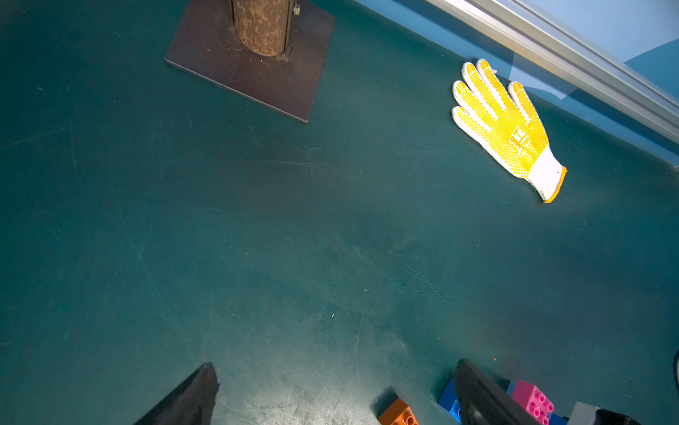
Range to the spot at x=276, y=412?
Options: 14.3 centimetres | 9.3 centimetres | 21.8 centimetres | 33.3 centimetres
21.8 centimetres
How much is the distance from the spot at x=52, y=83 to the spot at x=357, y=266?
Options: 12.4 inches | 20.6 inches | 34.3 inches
12.4 inches
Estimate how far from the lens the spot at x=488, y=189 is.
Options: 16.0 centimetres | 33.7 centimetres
33.7 centimetres
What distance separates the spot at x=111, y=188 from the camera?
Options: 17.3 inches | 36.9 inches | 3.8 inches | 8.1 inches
8.1 inches
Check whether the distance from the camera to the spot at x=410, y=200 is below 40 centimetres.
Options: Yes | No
Yes
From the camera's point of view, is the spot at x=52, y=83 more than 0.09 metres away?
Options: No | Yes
Yes
